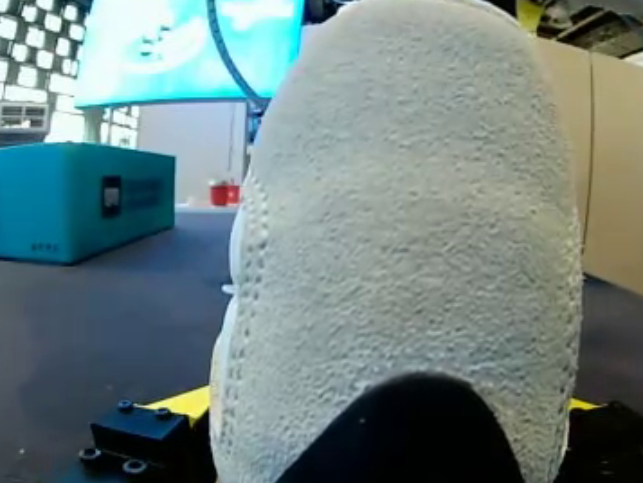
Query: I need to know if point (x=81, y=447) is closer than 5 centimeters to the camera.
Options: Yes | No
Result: No
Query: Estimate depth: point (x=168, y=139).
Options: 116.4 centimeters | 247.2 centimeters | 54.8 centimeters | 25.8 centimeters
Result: 247.2 centimeters
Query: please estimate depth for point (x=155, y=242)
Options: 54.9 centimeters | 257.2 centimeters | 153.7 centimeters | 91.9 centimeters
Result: 54.9 centimeters
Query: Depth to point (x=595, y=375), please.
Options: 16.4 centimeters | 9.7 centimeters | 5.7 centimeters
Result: 16.4 centimeters
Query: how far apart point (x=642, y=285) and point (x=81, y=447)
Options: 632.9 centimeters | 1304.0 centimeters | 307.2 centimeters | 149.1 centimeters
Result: 307.2 centimeters
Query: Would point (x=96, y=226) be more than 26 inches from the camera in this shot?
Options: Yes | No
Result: No
